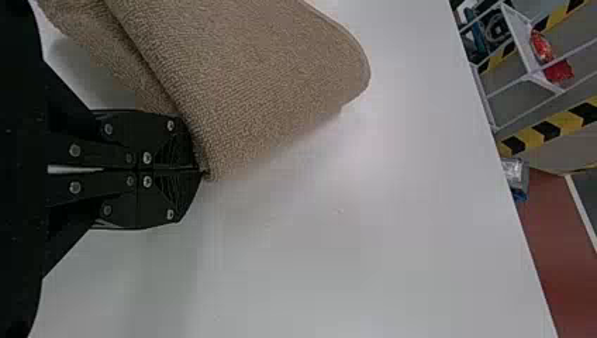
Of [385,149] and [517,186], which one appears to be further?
[517,186]

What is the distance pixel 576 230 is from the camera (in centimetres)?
218.3

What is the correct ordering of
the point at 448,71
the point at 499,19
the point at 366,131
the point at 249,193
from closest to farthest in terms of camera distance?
the point at 249,193 < the point at 366,131 < the point at 448,71 < the point at 499,19

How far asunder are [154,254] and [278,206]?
8.8 cm

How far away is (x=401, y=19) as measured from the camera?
0.42 m

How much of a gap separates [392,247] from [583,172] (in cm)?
333.6

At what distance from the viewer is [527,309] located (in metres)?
0.30

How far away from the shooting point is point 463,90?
41.3 centimetres

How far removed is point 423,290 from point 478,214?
0.401ft

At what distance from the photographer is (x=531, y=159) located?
6.658 ft

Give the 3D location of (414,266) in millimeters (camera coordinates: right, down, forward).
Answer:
(96, 85, 262)

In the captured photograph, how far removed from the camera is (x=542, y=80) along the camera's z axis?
1.55m

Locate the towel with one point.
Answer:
[254,69]

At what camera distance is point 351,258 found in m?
0.24

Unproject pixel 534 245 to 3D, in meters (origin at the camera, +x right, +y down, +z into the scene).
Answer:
(1.456, 0.492, 1.907)

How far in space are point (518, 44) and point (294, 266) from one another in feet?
6.32

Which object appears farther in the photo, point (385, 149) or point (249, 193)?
point (385, 149)

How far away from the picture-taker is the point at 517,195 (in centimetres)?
177.8
